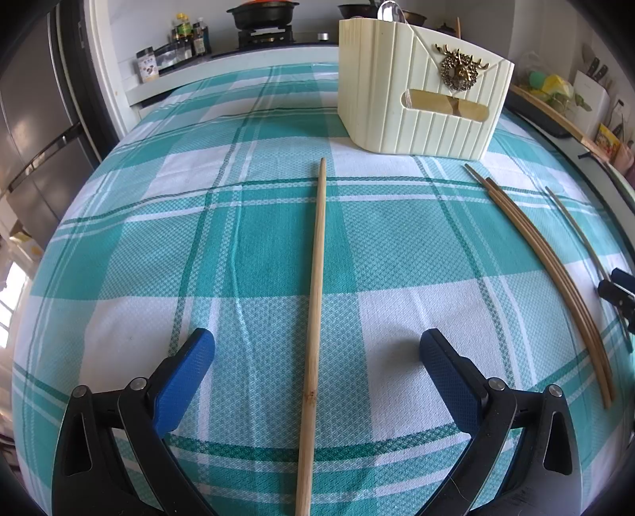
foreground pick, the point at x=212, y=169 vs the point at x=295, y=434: The point at x=295, y=434
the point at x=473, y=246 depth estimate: 13.9 cm
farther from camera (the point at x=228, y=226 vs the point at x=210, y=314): The point at x=228, y=226
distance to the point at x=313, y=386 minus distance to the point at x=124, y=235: -5.6 cm
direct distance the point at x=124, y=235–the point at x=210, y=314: 11.6 cm
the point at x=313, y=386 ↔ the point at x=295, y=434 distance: 2.4 cm
